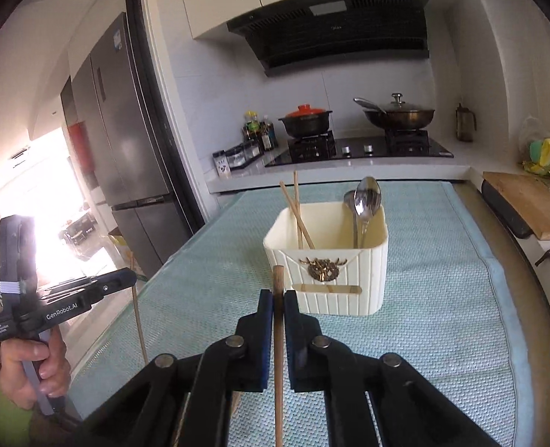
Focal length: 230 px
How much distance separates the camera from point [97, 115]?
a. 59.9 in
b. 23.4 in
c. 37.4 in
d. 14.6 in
c.
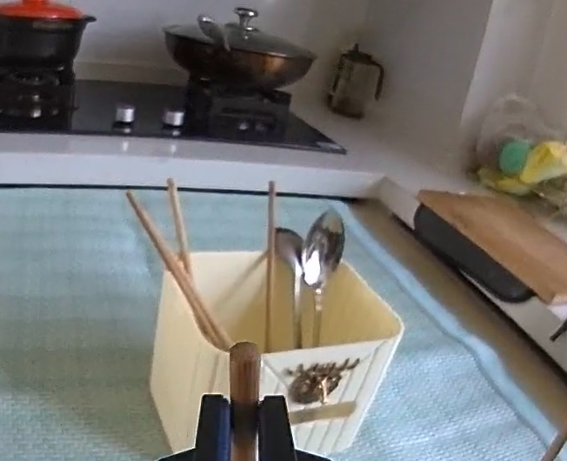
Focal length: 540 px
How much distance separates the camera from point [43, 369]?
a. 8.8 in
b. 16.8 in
b.
